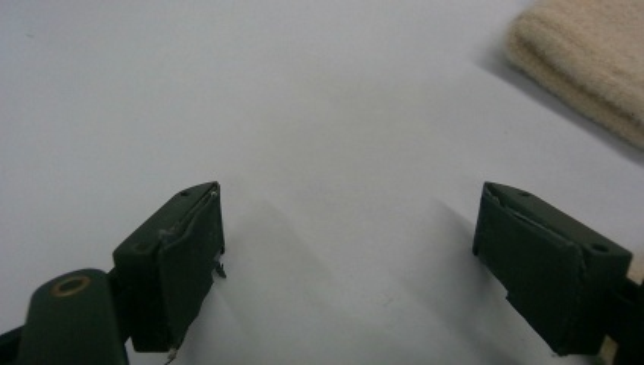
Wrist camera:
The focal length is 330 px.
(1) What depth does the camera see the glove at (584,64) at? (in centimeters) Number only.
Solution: 11.6
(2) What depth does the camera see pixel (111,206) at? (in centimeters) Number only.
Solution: 11.2
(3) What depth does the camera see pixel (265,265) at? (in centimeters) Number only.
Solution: 10.2
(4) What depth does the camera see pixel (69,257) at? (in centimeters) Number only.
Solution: 10.4
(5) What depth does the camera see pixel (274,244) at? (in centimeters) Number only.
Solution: 10.5
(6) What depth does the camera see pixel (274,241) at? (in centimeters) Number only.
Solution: 10.6
